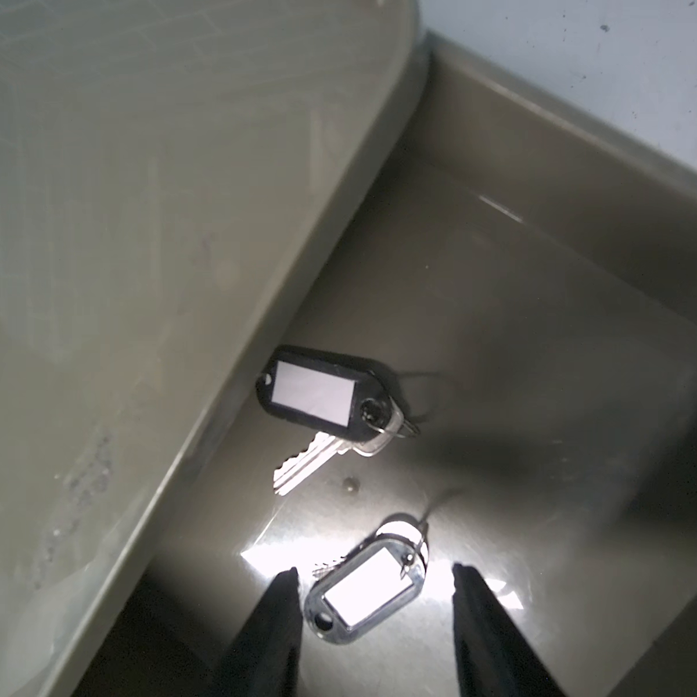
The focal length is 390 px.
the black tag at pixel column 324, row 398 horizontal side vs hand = Left.
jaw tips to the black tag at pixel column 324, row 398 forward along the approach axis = 1.9 inches.
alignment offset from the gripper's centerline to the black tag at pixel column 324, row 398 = 0.6 inches to the left and 0.8 inches up.
